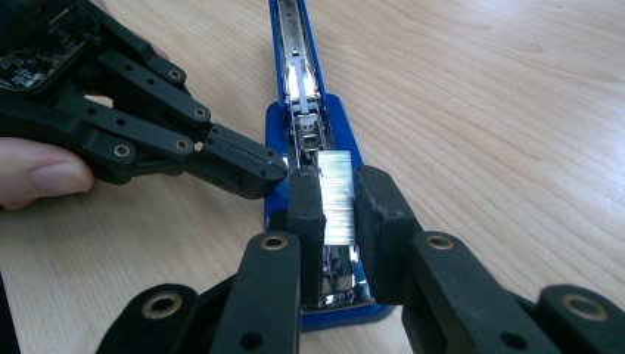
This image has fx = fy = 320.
### Depth-wise, how much farther is pixel (350, 74) than pixel (485, 235)? Use inches.
3.0 inches

### Depth-wise, how much farther is pixel (516, 174) than pixel (193, 320)? Use inches.
4.7 inches

### What distance is there between pixel (485, 235) and pixel (363, 146)? Use inches.
3.2 inches

### Distance between pixel (350, 74) and pixel (345, 133) please
Use inches.
2.7 inches

### Estimate how far from the lens pixel (363, 146) is. Use inches.
7.6 inches

### If you measured straight from pixel (193, 320) to pixel (516, 174) with a ruler, what would you get? Use inches.
7.1 inches

### Report the depth value at pixel (392, 133). Use inches.
7.8 inches

### Find the distance between pixel (345, 133) and the camera. Use inches.
7.3 inches

